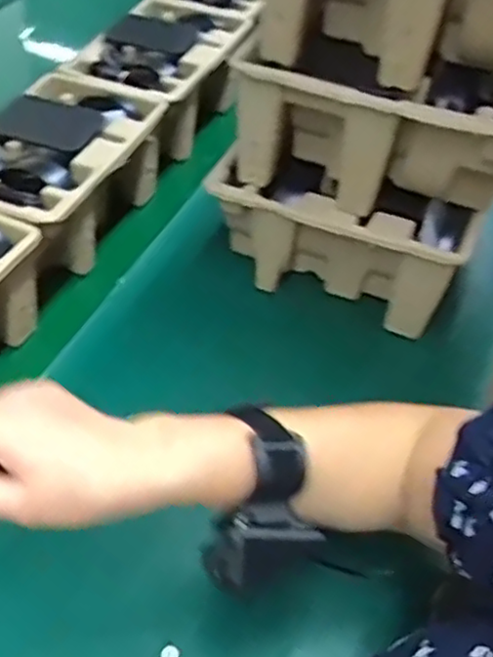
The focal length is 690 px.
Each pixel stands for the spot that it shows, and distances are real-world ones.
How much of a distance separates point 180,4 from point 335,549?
2.398 feet

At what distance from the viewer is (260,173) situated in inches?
23.16

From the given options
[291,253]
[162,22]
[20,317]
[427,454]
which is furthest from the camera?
[162,22]

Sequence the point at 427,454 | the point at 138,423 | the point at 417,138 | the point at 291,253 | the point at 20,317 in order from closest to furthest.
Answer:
1. the point at 138,423
2. the point at 427,454
3. the point at 417,138
4. the point at 20,317
5. the point at 291,253

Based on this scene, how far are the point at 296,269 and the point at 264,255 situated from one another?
0.158 feet

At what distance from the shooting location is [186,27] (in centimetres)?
85.4

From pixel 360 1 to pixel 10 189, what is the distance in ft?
1.05

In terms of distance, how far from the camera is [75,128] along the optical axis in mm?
676

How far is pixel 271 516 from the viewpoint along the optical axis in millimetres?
381

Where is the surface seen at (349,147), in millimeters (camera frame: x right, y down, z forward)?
(78, -140, 548)

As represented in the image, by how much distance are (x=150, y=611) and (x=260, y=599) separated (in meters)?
0.07

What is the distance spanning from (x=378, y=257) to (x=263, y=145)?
0.14 meters

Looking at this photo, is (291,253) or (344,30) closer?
(344,30)

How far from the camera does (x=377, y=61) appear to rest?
524mm

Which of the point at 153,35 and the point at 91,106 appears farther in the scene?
the point at 153,35

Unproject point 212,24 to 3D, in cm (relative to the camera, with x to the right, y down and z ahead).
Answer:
(-4.5, -37.3, 85.7)

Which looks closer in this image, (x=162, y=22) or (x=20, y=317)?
(x=20, y=317)

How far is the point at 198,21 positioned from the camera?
85.2cm

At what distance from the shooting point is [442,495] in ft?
1.15

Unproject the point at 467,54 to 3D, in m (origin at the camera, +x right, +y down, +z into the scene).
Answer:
(0.157, -0.199, 0.523)

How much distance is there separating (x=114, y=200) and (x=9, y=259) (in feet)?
0.75

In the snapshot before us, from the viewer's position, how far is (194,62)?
0.79 m

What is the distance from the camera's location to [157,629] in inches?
17.10
